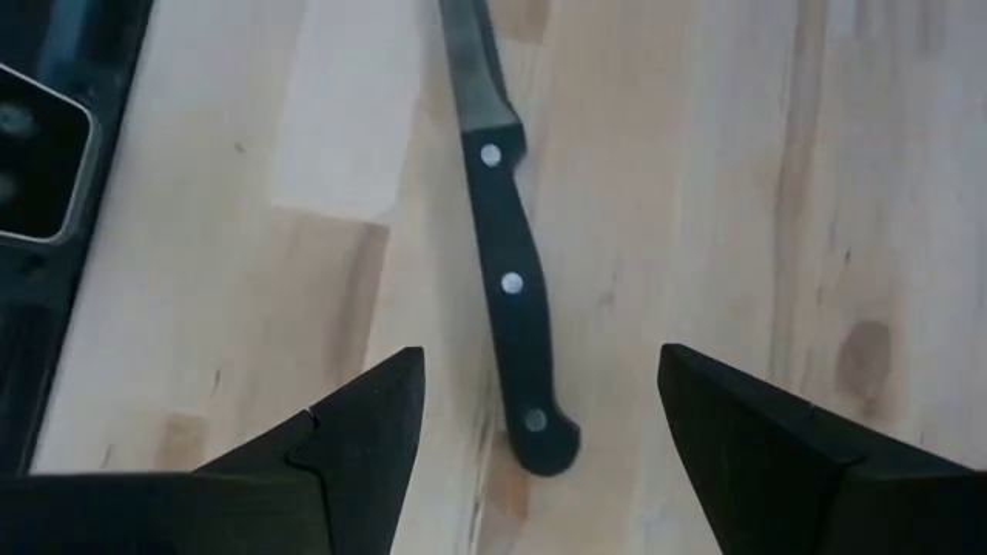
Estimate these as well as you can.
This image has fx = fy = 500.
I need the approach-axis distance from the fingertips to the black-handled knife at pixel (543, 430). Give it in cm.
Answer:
2.2
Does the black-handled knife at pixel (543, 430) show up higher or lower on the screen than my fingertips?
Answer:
lower
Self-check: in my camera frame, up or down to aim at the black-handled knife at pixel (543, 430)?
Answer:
down
